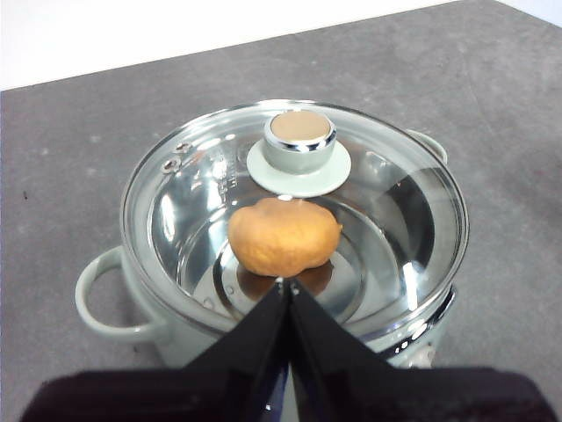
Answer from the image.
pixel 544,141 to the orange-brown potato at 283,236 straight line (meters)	0.470
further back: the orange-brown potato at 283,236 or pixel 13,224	pixel 13,224
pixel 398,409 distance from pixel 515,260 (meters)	0.435
